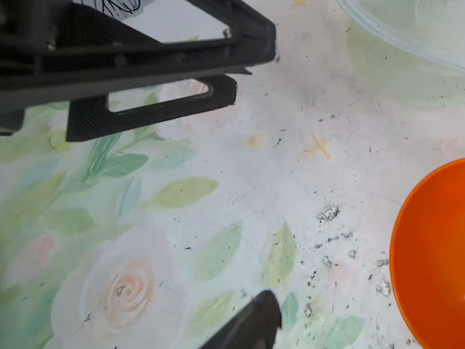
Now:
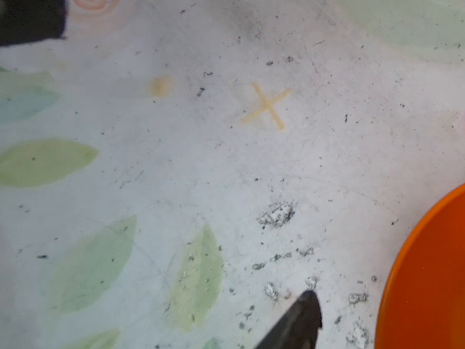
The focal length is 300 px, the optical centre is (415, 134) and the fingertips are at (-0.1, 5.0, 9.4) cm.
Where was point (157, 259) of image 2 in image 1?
[255, 245]
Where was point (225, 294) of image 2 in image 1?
[297, 265]
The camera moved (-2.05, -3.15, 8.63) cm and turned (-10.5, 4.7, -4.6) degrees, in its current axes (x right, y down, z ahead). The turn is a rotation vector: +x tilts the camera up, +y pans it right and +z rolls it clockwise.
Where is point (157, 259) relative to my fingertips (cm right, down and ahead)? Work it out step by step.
Same point in image 1: (255, 245)
Lens distortion: small
With the camera's turn undone = (255, 245) rotated by (10.5, -4.7, 4.6) degrees = (224, 176)
Shift in y = 176 - 259 = -83 px
Pixels from centre = 176 - 134 = 42 px
Depth = (focal length * move down - pixels from centre * move ahead) / shift = (300 * (-3.15) - 42 * 8.63) / (-83) = (-945 - 362.46) / (-83) = -1307.46 / (-83) = 15.8 cm
Right of the camera ~ -13.6 cm
Down from the camera ~ 6.1 cm
From the fingertips = (right, down, depth) - fingertips = (-13.6, 6.1, 15.8) - (-0.1, 5.0, 9.4) = (-13.5, 1.1, 6.4) cm
Between the fingers? no
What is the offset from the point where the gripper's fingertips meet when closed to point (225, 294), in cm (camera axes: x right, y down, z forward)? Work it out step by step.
Same point in image 1: (297, 265)
Lens distortion: small
With the camera's turn undone = (297, 265) rotated by (10.5, -4.7, 4.6) degrees = (268, 197)
Shift in y = 197 - 294 = -97 px
Pixels from centre = 197 - 134 = 63 px
Depth = (focal length * move down - pixels from centre * move ahead) / shift = (300 * (-3.15) - 63 * 8.63) / (-97) = (-945 - 543.69) / (-97) = -1488.69 / (-97) = 15.3 cm
Right of the camera ~ -9.7 cm
Down from the camera ~ 7.6 cm
From the fingertips = (right, down, depth) - fingertips = (-9.7, 7.6, 15.3) - (-0.1, 5.0, 9.4) = (-9.6, 2.6, 5.9) cm
Between the fingers? no
